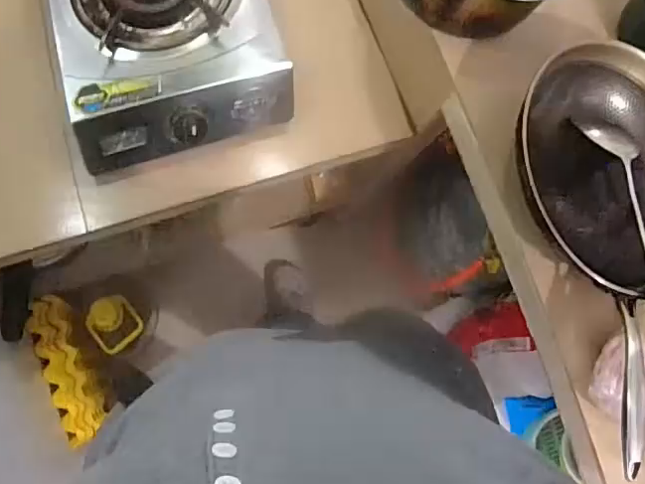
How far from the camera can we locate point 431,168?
112.0cm

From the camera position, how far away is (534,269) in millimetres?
712

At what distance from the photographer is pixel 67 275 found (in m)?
1.05

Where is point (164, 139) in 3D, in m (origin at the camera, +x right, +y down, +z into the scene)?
(-0.199, -0.125, 0.744)

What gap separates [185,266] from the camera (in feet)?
4.33

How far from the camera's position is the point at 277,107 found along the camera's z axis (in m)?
0.79

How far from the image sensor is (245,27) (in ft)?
2.48

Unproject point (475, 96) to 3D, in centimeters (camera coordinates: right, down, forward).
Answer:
(19.1, -18.0, 73.1)

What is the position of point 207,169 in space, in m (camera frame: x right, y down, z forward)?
(-0.153, -0.093, 0.797)

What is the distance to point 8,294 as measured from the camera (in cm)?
89.7

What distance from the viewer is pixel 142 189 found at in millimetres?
787

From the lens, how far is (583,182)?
701mm
